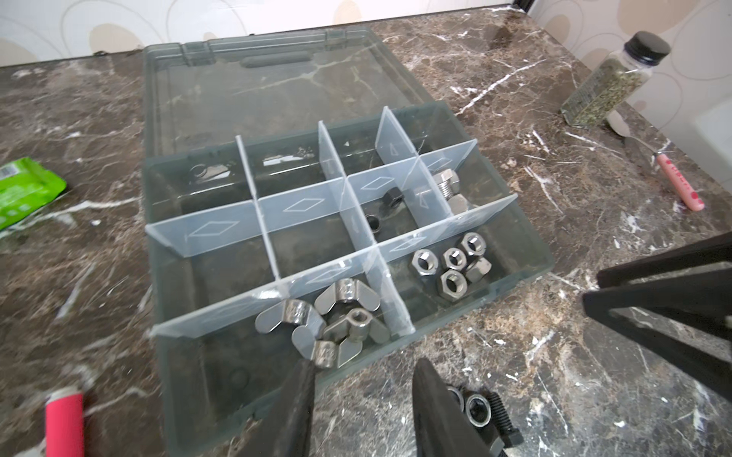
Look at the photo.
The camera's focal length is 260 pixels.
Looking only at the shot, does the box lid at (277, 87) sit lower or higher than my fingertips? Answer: The box lid at (277, 87) is higher in the shot.
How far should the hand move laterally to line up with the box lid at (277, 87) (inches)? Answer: Looks like 4.2 inches left.
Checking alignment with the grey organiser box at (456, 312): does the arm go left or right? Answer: Right, judging by the image.
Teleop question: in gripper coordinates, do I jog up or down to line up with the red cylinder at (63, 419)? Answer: You'd move down.
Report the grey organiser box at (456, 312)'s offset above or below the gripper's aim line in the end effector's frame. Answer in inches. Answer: Move 2.0 inches down.
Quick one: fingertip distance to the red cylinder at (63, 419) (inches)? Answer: Looks like 8.2 inches.
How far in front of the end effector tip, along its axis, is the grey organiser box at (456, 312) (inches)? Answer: 3.2 inches.
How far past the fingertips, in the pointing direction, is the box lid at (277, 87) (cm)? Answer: 31.2 centimetres more.
